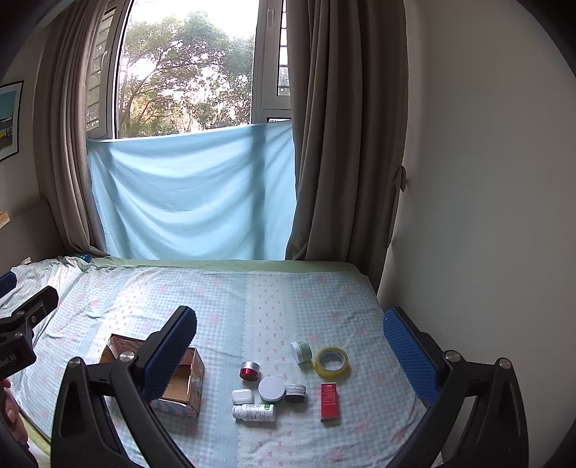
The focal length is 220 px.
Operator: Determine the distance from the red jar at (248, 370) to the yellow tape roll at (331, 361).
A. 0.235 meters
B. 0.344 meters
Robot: A
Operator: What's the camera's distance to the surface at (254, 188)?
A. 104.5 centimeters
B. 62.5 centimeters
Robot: A
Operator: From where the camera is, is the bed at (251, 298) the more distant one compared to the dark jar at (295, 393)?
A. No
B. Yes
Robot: B
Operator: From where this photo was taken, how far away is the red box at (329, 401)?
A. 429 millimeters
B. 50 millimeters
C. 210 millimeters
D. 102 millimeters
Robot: A
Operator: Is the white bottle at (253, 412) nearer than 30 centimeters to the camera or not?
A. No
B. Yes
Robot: A
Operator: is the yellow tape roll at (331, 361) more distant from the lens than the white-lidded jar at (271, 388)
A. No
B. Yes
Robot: B
